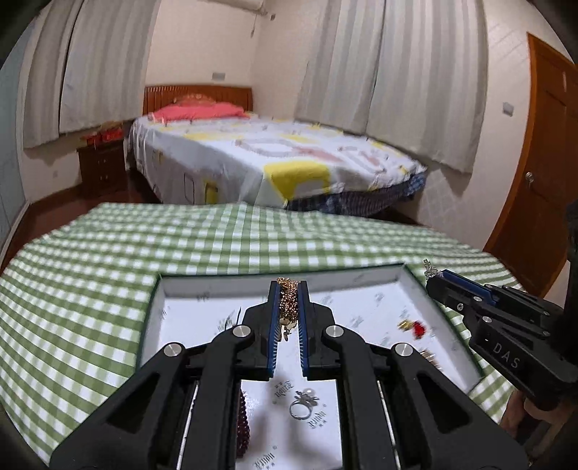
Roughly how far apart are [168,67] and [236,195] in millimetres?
2263

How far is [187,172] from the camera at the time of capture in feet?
2.404

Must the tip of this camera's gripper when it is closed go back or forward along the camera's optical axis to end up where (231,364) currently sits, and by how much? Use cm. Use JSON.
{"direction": "back", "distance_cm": 6.8}

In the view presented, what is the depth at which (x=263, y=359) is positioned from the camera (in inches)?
2.74

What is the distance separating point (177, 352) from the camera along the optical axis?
0.213ft

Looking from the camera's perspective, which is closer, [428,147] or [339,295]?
[339,295]

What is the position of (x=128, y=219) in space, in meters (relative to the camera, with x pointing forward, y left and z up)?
(0.358, 0.318, 0.026)

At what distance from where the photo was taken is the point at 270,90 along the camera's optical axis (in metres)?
2.250

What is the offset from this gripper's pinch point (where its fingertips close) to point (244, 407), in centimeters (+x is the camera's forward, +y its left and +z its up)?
(1.0, 3.7, -11.1)

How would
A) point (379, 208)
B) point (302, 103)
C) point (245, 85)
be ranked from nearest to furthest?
point (379, 208) < point (302, 103) < point (245, 85)

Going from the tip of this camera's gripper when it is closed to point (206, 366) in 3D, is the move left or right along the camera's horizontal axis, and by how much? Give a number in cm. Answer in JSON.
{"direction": "left", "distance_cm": 2.7}

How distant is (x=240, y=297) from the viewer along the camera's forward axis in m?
0.252

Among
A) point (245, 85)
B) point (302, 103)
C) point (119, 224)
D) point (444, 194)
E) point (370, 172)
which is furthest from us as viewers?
point (245, 85)

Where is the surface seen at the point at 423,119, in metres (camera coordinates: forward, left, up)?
(1.201, -0.945, 0.796)

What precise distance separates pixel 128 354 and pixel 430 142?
1.778 meters

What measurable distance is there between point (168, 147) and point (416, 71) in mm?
1677

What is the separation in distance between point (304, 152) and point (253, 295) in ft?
1.862

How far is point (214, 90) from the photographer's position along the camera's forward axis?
2082 mm

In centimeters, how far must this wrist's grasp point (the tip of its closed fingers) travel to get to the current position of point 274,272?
12.4

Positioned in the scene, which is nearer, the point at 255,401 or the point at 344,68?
the point at 255,401

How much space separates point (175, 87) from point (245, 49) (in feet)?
3.499

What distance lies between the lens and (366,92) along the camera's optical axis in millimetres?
1449

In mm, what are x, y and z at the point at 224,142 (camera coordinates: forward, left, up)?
(671, 214, 298)

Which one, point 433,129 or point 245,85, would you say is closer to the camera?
point 433,129

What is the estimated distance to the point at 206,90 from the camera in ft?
6.611

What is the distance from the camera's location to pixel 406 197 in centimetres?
139.0

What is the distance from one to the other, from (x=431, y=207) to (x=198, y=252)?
1704mm
